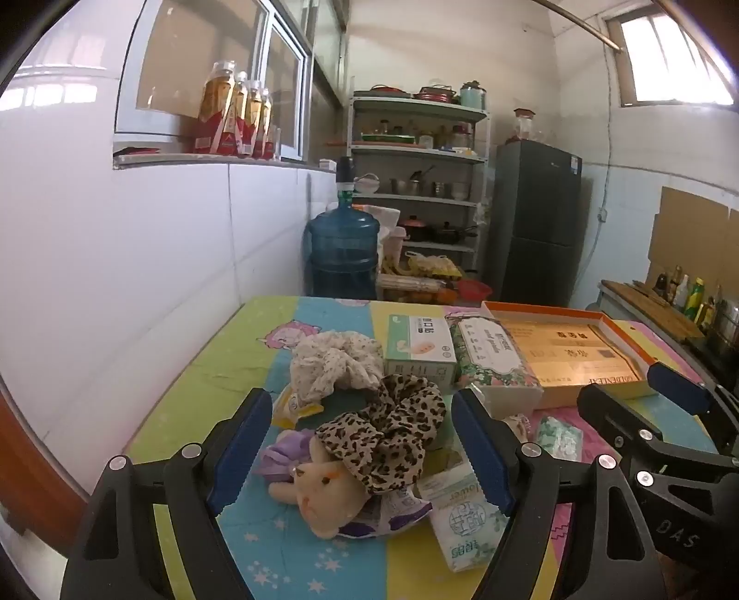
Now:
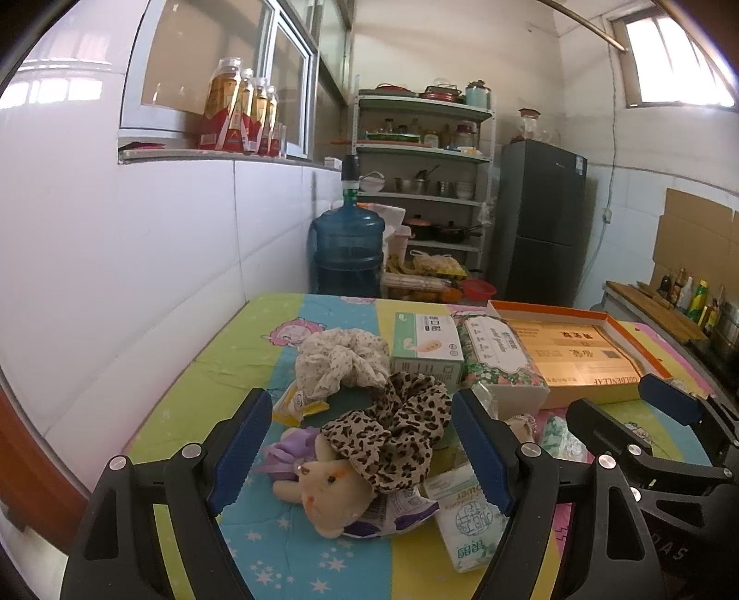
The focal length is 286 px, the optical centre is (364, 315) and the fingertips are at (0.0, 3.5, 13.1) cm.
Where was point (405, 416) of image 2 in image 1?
[397, 417]
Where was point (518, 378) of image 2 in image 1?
[512, 379]
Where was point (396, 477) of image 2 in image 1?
[389, 477]
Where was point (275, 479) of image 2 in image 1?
[271, 481]
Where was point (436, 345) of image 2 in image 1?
[429, 347]
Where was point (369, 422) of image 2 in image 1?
[362, 424]
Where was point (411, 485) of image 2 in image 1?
[404, 486]
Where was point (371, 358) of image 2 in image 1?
[364, 361]
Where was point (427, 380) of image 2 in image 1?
[420, 382]
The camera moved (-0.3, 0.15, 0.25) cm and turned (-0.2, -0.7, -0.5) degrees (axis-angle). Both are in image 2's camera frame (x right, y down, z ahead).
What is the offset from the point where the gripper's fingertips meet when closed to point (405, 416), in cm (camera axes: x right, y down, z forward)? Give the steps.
Match in image 1: (397, 417)
Lens distortion: small
Corrected for the turn = (397, 417) rotated by (0.2, 0.7, 0.5) degrees = (400, 416)
Parallax in x = 400 - 405 = -5 px, too small to triangulate
Estimated depth ~ 18.9 cm
Right of the camera ~ 2.9 cm
Down from the camera ~ 7.0 cm
From the fingertips = (right, down, depth) - fingertips = (2.9, 7.0, 18.9) - (0.0, 3.5, 13.1) = (2.9, 3.5, 5.8) cm
Between the fingers? no
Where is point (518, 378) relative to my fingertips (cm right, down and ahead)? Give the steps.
Match in image 1: (512, 379)
Lens distortion: too large to triangulate
Estimated depth ~ 23.2 cm
Right of the camera ~ 14.3 cm
Down from the camera ~ 5.8 cm
From the fingertips = (right, down, depth) - fingertips = (14.3, 5.8, 23.2) - (0.0, 3.5, 13.1) = (14.3, 2.3, 10.1) cm
Between the fingers? no
